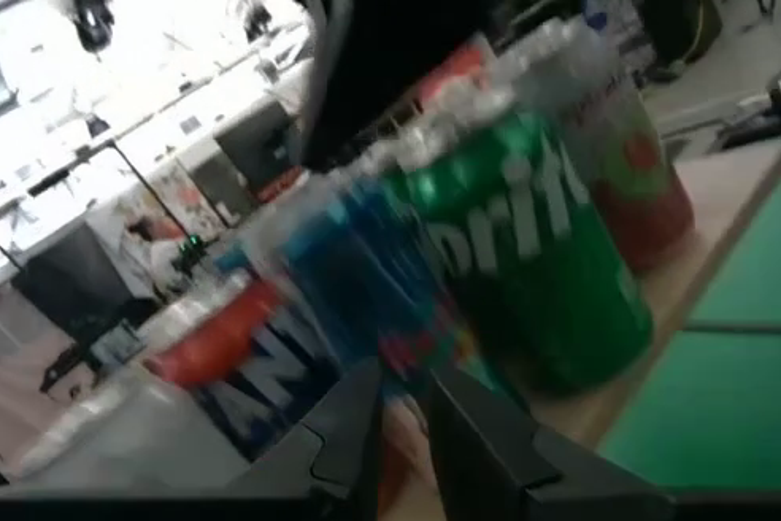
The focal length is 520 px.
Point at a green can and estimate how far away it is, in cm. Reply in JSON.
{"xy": [540, 283], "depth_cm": 20.1}
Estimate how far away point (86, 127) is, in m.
3.86
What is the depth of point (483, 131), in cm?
18.4
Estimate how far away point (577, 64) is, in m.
0.23
